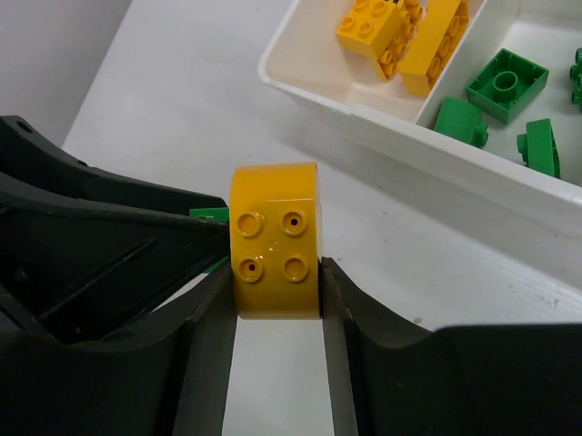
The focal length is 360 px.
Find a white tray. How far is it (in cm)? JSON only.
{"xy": [436, 154], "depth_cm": 17.6}
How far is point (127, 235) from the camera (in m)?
0.143
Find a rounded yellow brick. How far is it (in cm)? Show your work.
Location: (273, 245)
Edges: (272, 166), (279, 318)
Apparent size = sqrt((279 - 272)^2 + (318 - 166)^2) = 152 px
Actual size: about 5.7 cm
Distance = focal length * actual size / apparent size = 360 * 5.7 / 152 = 13.5 cm
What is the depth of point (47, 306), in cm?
13.6
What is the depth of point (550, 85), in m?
0.224
